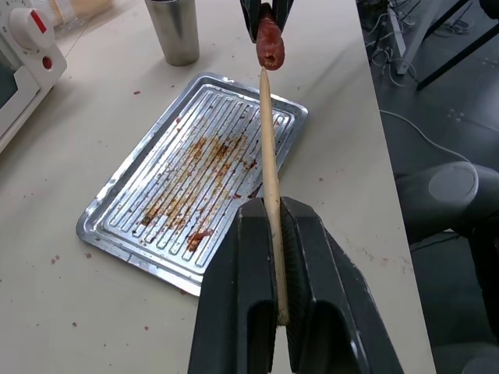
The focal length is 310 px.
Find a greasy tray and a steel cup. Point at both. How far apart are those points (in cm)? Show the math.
Greasy tray: at (157, 211), depth: about 26.0 cm
Steel cup: at (172, 29), depth: about 34.6 cm
Difference in the image plane: about 19.8 cm
Depth difference = 34.6 - 26.0 = 8.6 cm
Distance = sqrt(difference in the image plane^2 + depth difference^2) = sqrt(19.8^2 + 8.6^2) = 21.6 cm
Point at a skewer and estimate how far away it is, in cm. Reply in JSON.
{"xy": [268, 139], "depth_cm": 12.9}
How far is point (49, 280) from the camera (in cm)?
23.6
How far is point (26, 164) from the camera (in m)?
0.305
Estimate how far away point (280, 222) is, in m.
0.089
